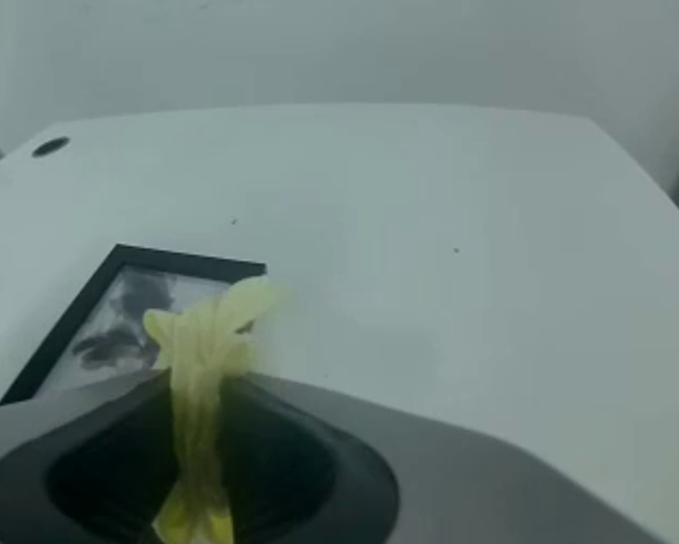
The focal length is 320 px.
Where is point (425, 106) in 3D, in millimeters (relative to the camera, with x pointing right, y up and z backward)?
(122, 204, -407)

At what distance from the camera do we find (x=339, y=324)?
0.196 metres

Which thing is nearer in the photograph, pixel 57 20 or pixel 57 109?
pixel 57 20

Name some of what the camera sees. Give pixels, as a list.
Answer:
- cloth (199, 398)

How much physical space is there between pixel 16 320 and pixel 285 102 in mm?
632

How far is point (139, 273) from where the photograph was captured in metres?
0.192

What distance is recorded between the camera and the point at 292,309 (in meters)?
0.200

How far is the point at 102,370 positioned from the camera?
0.146 metres

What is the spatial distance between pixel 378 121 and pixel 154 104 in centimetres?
57.7

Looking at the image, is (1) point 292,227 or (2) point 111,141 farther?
(2) point 111,141

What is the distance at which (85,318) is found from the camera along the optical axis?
0.162 meters

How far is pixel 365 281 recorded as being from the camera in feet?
0.715

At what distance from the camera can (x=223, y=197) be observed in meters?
0.269

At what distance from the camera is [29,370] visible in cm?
12.9

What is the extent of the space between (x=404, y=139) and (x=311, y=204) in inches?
5.85

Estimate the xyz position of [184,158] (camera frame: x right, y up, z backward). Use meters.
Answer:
(-0.166, 0.124, -0.315)

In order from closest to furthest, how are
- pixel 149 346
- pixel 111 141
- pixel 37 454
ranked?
1. pixel 37 454
2. pixel 149 346
3. pixel 111 141

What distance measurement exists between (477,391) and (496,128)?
316 millimetres
